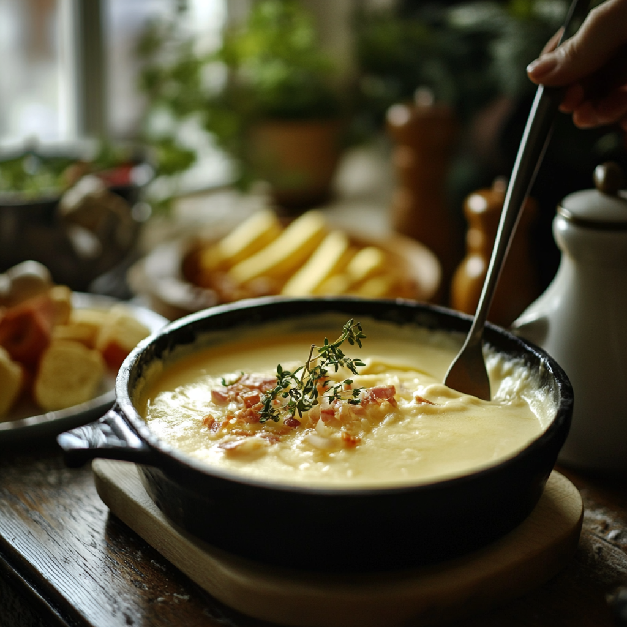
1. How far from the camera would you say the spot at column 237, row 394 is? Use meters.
0.574 m
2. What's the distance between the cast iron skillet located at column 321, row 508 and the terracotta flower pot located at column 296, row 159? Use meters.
0.803 m
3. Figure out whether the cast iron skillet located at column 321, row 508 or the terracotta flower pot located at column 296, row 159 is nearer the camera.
the cast iron skillet
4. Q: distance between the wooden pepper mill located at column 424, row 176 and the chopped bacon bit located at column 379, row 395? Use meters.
0.411 m
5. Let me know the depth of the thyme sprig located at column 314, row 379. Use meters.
0.556 m
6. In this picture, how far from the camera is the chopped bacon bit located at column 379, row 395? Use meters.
0.566 m
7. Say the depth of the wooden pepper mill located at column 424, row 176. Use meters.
0.940 m
